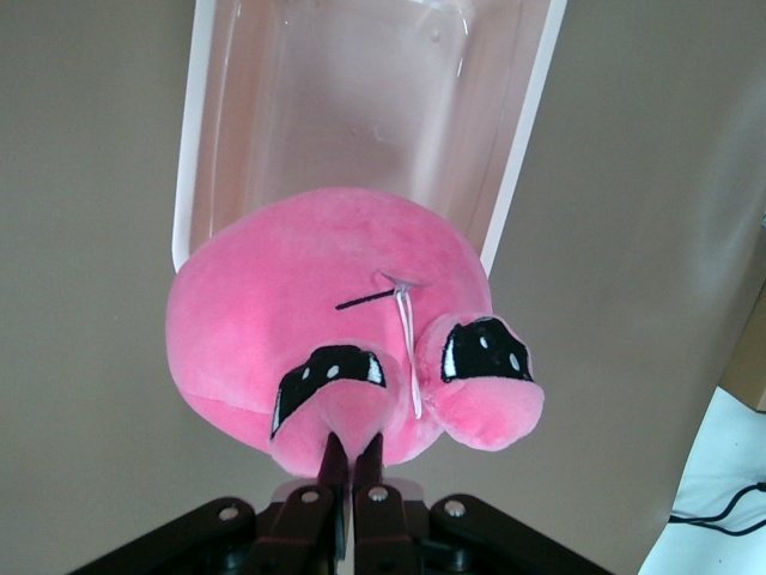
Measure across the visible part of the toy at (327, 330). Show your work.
Physical span ≈ 16.7 cm
Endpoints: (167, 353), (491, 308)
Span in the image = √((491 - 167)² + (353 - 308)²) = 327 px
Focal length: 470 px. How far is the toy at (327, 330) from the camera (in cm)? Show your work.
Depth = focal length · physical span / span in the image = 470 · 16.7 / 327 = 24.0 cm
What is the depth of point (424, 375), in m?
0.204
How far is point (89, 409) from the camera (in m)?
0.502
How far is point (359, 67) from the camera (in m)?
0.430
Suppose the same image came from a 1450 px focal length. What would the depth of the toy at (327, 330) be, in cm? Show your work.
Depth = focal length · physical span / span in the image = 1450 · 16.7 / 327 = 74.1 cm
